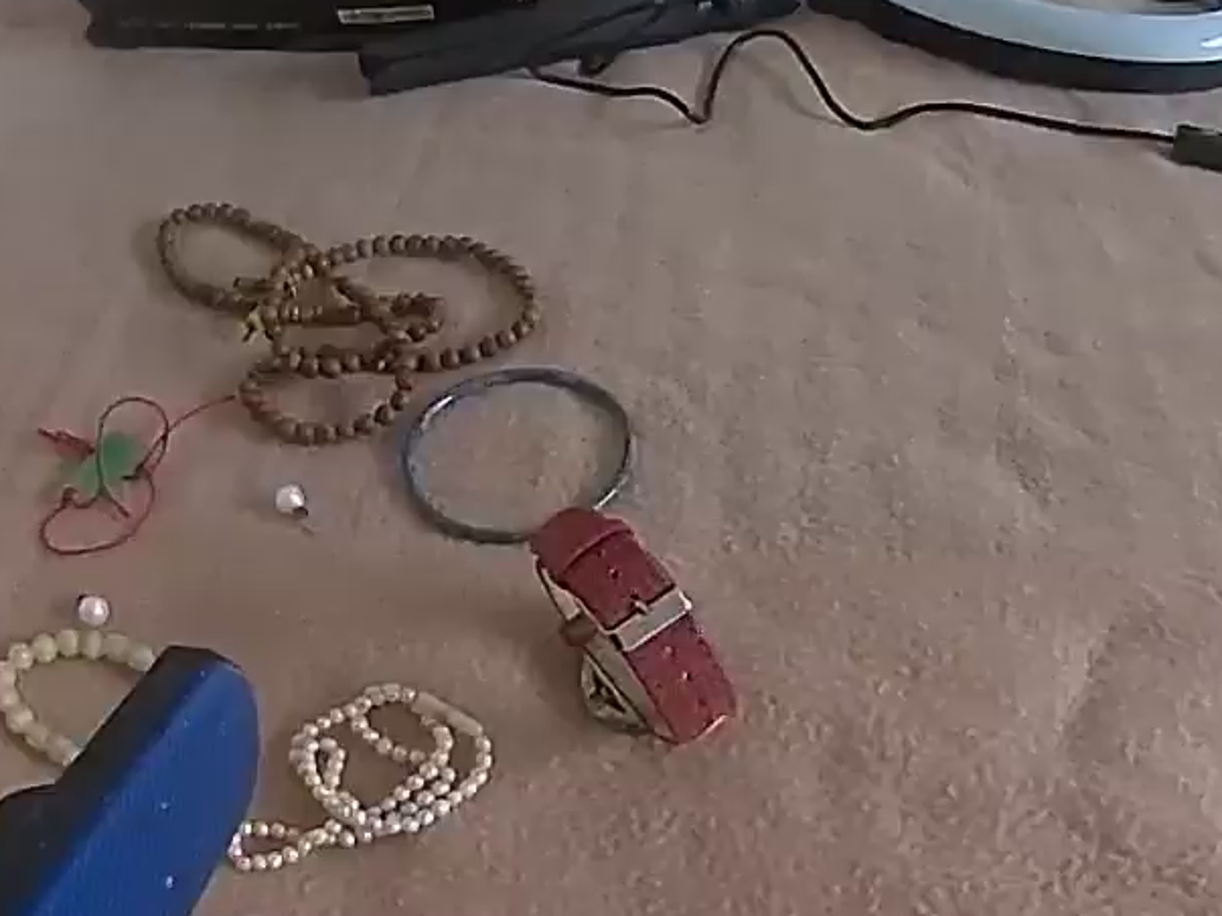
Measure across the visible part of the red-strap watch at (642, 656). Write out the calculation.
Physical span ≈ 6.1 cm
Endpoints: (564, 509), (687, 742)
Apparent span = √((687 − 564)² + (742 − 509)²) = 263 px
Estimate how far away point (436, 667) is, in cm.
30.6
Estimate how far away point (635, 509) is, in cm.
35.3
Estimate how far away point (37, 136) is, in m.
0.500
